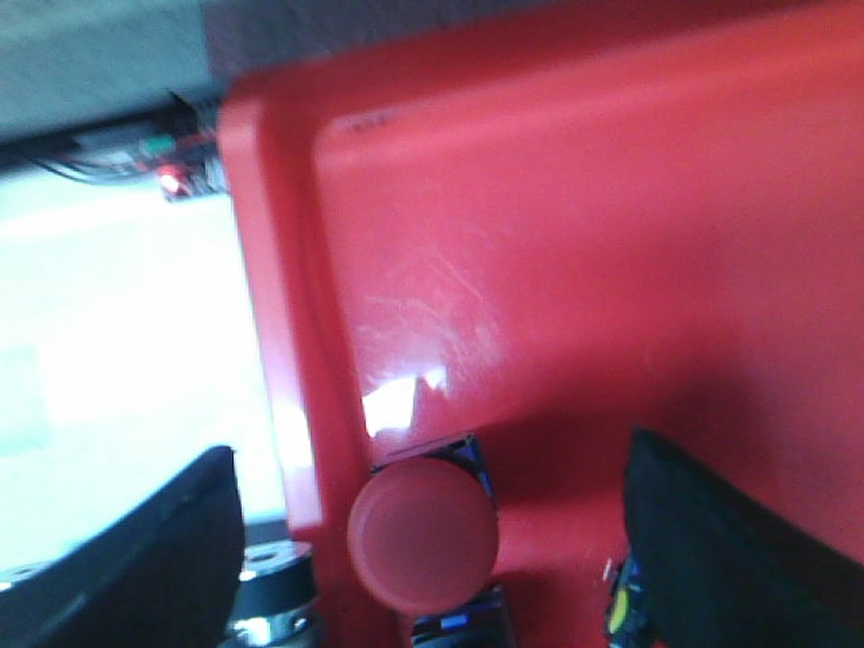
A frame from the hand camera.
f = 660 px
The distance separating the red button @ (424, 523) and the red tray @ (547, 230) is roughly 0.123 m.
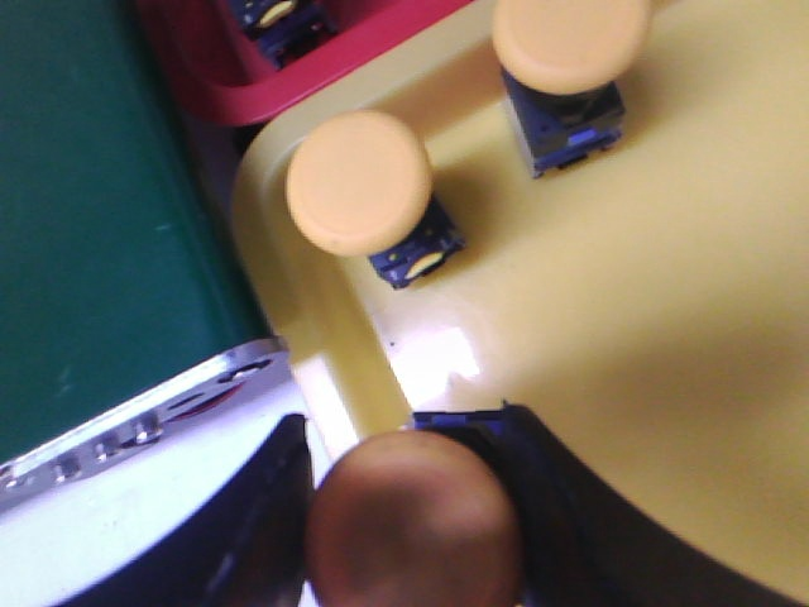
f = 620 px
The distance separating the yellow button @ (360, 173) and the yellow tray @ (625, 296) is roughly 0.107 m.
